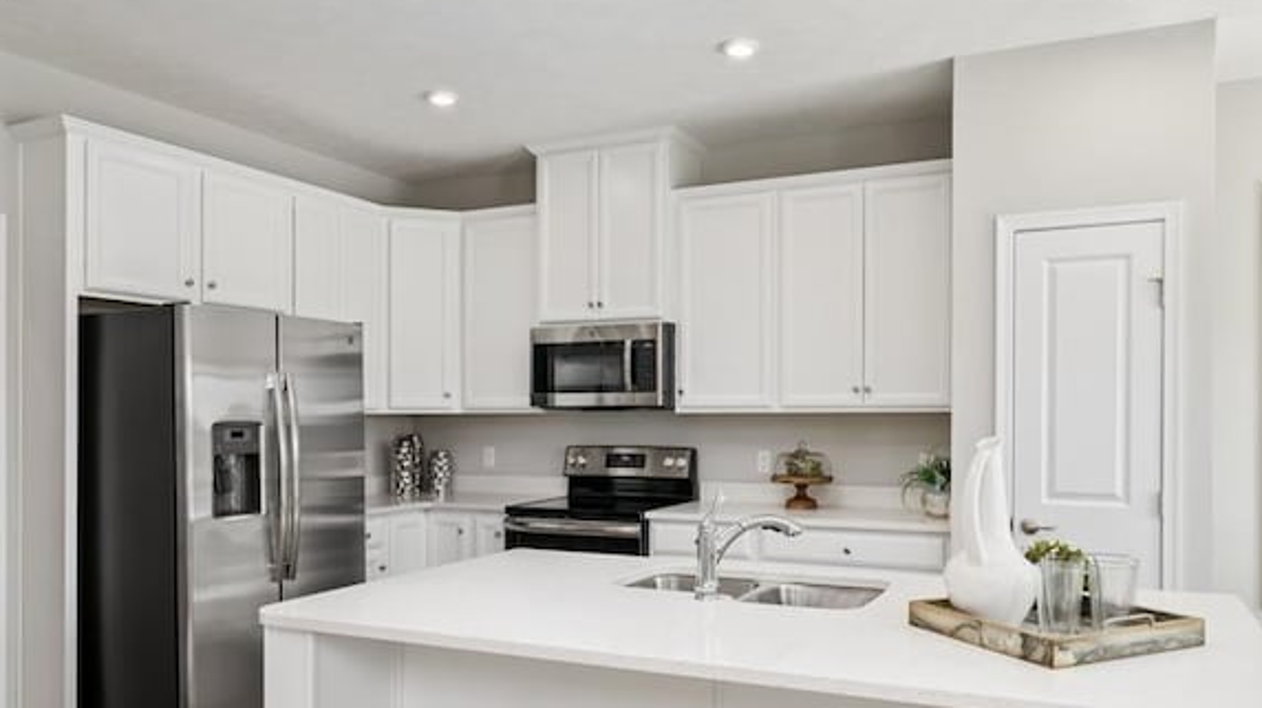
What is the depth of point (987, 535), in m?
1.77
